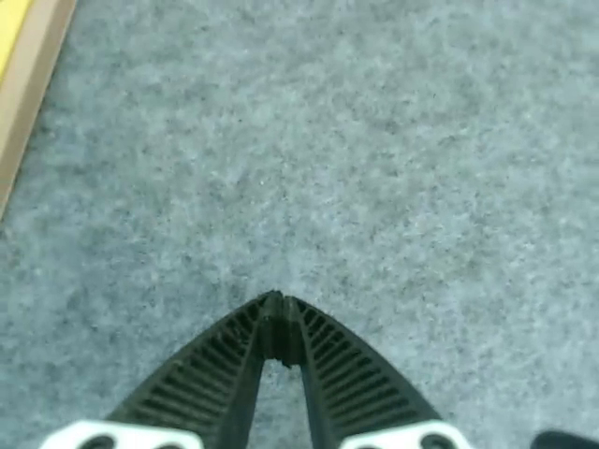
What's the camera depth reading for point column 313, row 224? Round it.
14 cm.
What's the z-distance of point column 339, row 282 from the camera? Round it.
The camera is 14 cm from point column 339, row 282.
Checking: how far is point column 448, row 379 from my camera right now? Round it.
Somewhere near 13 cm.
